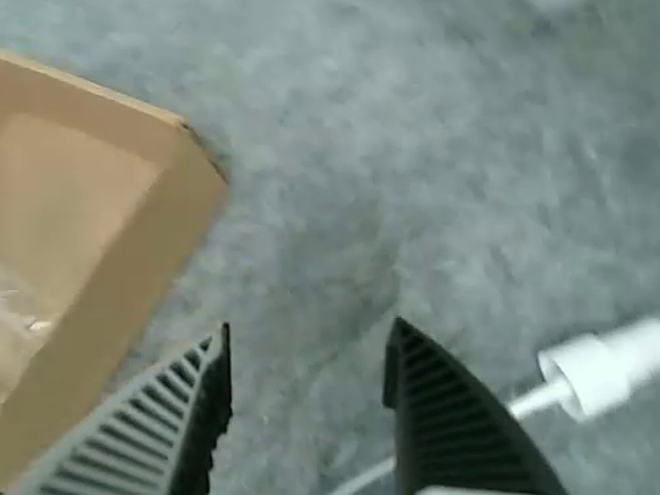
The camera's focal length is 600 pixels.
<question>Which one's nearer, point x=115, y=196 or point x=40, y=475?</question>
<answer>Point x=40, y=475</answer>
<question>Which one's nearer, point x=643, y=257 or point x=121, y=407?</question>
<answer>Point x=121, y=407</answer>
<question>What distance is point x=310, y=185 from the camera at? Round it.</question>
<answer>~28 centimetres</answer>
<question>Please tell me the depth of point x=507, y=188 as seen from the camera. Round it.</question>
<answer>~26 centimetres</answer>
<question>Work out how far point x=630, y=168 is from the camera's viewpoint. Round it.</question>
<answer>~25 centimetres</answer>
